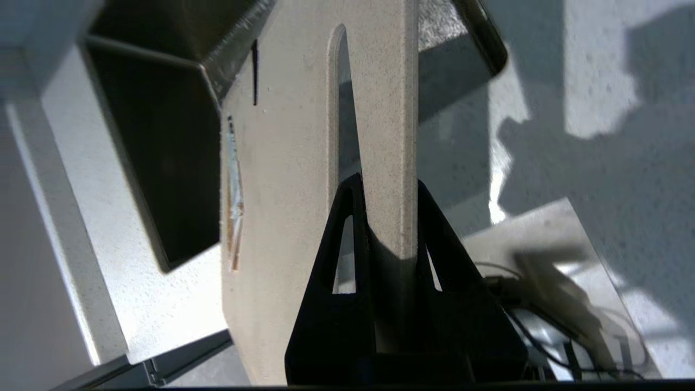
Operator: how far the spot at (188, 48) from the spot at (450, 63)
[A] 1.45 m [B] 0.91 m [C] 0.57 m
Robot: [C]
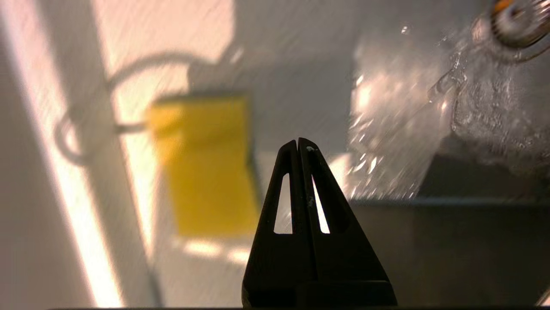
Operator: how far the spot at (312, 23) from the spot at (103, 178)
[A] 0.15 m [B] 0.08 m
Robot: [A]
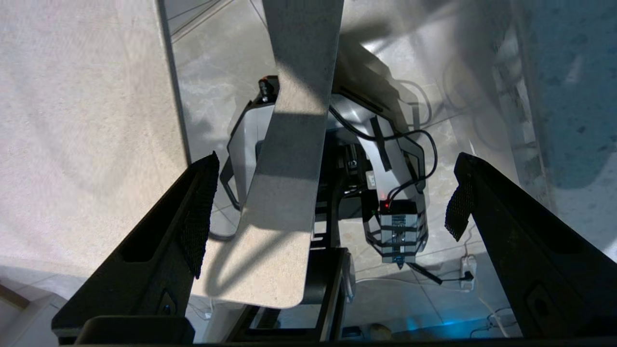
Operator: how far the spot at (45, 313) from the spot at (409, 218)
[A] 1.57 m [B] 2.24 m
Robot: [B]
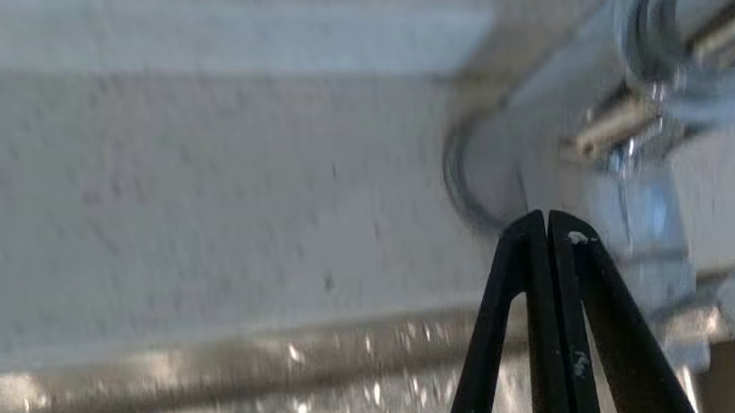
Operator: how far the spot at (423, 279) from the spot at (349, 78)
[A] 0.25 m [B] 0.14 m [C] 0.08 m
Robot: [C]
